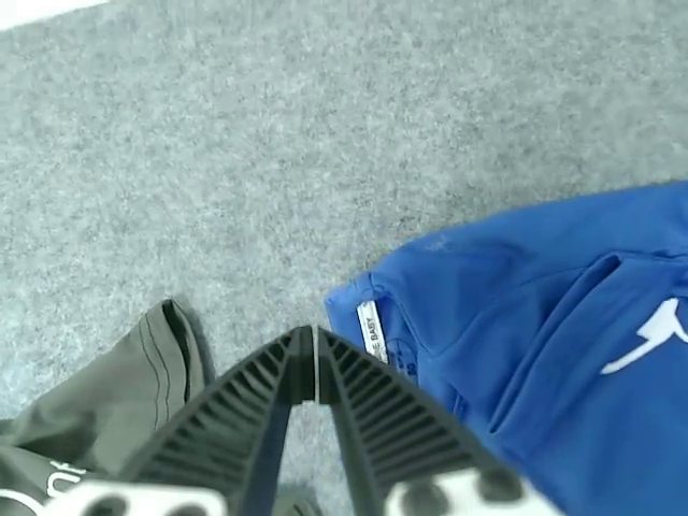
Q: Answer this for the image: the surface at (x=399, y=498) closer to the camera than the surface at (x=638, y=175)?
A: Yes
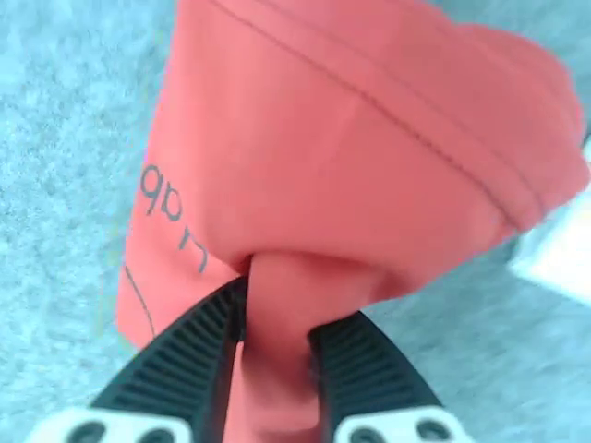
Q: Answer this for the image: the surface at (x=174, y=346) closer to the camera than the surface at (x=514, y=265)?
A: Yes
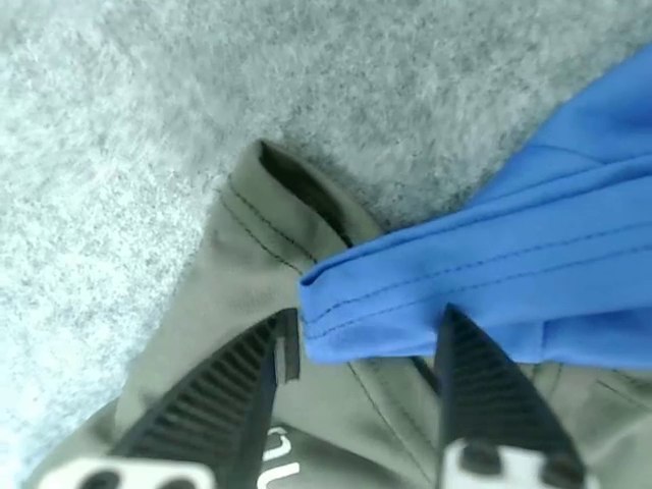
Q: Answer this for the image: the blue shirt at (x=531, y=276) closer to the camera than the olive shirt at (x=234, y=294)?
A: Yes
